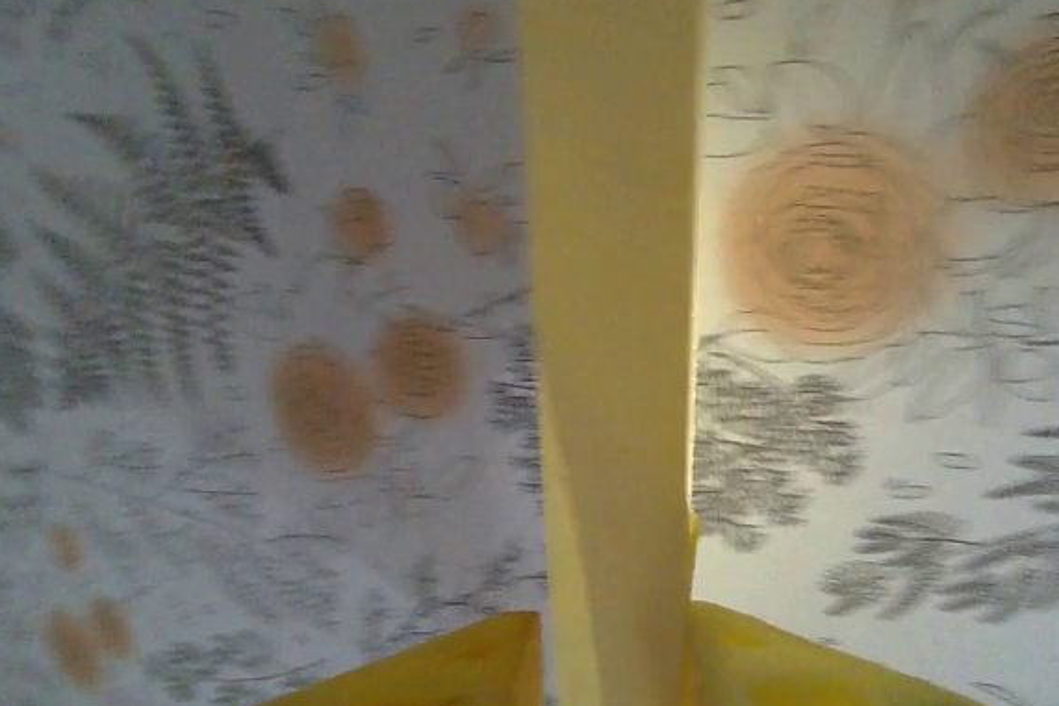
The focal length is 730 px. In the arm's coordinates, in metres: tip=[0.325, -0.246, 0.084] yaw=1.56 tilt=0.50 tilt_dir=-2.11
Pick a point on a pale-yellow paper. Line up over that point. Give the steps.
Pale-yellow paper: pixel (616, 284)
Spot straight below the gripper: (744, 475)
Error right in the picture ~ -0.021 m
Error up in the picture ~ 0.041 m
Picture right, in the arm's axes = (cos(yaw), sin(yaw)) = (cos(1.56), sin(1.56)) = (0.011, 1.000)
Picture up, in the arm's axes = (-sin(yaw), cos(yaw)) = (-1.000, 0.011)
Move = error right * picture right + error up * picture up = -0.021 * (0.011, 1.000) + 0.041 * (-1.000, 0.011) = (-0.041, -0.021) m
New position = tip + move = (0.325, -0.246) + (-0.041, -0.021) = (0.284, -0.267) m
Distance to move = sqrt((-0.041)**2 + (-0.021)**2) = 0.046 m
Lined up before the move (within 0.02 m)? 0.046 >= 0.02, so no
